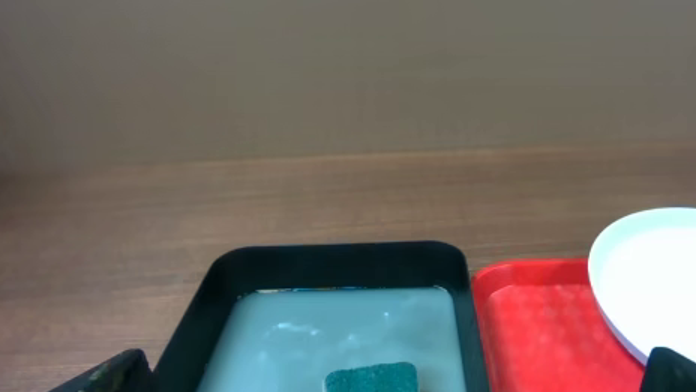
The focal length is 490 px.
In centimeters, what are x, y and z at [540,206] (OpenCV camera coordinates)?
(19.6, 1.1, 47.6)

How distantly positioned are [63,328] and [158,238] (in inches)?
4.90

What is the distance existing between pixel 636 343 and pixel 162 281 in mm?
368

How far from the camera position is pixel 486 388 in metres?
0.251

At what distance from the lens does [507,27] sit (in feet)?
1.792

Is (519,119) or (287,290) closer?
(287,290)

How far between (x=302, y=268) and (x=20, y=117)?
1.592 feet

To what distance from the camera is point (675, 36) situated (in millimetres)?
532

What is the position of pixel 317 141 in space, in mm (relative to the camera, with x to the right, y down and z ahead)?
(-37, -69, 636)

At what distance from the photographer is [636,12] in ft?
1.718

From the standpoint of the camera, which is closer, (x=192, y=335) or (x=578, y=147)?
(x=192, y=335)

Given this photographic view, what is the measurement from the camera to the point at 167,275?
43.8cm

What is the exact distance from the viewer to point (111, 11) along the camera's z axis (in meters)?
0.579

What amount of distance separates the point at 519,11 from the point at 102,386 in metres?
0.564

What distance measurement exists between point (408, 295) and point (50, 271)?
32.6 cm

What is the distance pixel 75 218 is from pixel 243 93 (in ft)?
0.753

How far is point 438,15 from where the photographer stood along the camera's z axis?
1.795 feet

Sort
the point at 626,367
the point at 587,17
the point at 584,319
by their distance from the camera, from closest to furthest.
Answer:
1. the point at 626,367
2. the point at 584,319
3. the point at 587,17

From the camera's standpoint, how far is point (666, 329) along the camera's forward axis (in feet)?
1.012

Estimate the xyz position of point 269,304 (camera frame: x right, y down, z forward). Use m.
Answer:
(-0.059, 0.083, 0.383)

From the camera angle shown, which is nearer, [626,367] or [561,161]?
[626,367]

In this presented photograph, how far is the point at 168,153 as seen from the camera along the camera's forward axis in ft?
2.169

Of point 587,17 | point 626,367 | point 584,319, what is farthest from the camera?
point 587,17
